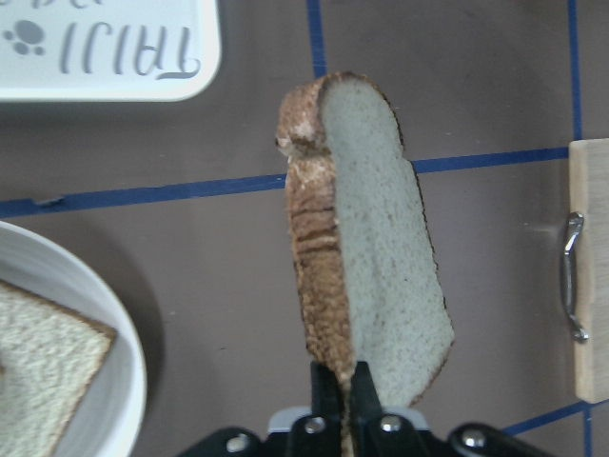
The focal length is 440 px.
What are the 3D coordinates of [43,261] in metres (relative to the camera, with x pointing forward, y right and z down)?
(0.246, -0.147, 0.018)

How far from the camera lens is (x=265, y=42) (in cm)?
29.4

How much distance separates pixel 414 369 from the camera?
6.95 inches

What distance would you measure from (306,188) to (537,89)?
31.8cm

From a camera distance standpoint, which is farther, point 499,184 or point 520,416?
point 520,416

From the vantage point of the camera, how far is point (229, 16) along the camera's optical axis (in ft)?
0.94

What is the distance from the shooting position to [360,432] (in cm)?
11.9

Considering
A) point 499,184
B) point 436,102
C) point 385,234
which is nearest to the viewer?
point 385,234

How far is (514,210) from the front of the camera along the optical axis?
1.218 feet

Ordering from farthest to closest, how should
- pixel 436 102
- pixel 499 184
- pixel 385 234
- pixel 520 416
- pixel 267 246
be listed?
pixel 520 416
pixel 499 184
pixel 436 102
pixel 267 246
pixel 385 234

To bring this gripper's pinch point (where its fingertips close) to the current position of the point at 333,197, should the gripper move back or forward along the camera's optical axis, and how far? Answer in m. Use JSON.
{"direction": "back", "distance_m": 0.022}

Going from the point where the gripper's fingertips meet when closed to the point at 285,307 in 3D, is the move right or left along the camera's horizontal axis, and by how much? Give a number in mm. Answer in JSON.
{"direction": "left", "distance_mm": 26}

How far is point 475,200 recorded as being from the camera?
1.174 ft

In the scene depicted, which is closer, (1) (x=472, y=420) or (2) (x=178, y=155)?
(2) (x=178, y=155)

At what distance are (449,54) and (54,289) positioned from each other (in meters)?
0.32

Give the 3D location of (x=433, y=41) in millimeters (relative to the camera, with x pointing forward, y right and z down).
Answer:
(334, 96, -141)

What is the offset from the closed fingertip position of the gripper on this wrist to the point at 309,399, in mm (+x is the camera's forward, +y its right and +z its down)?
(165, -9, 68)

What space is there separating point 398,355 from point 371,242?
4.6cm

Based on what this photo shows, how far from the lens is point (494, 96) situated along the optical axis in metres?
0.36

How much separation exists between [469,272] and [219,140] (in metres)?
0.22

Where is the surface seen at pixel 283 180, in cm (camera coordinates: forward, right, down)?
(30.7, -1.6, -3.3)

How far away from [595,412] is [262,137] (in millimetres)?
408

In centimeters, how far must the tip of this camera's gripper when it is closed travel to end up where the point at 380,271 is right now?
4.5

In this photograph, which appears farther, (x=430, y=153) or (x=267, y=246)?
(x=430, y=153)

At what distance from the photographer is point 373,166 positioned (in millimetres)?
169

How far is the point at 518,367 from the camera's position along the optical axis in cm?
38.5

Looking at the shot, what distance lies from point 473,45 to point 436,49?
0.03 meters
